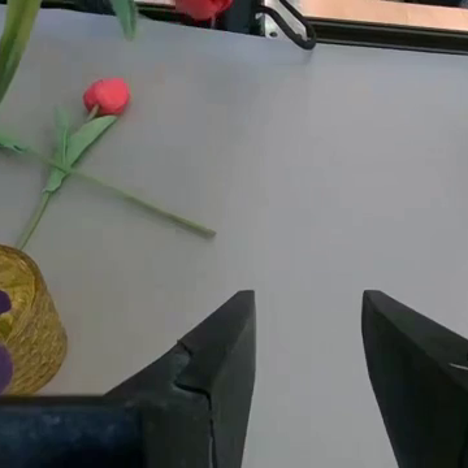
After a forward step of 10 cm, would the gripper's fingertips sit short of the stem at (44, 195)?

Yes

Can you say whether the stem at (44, 195) must move left to come in line with the gripper, which is not moving?

No

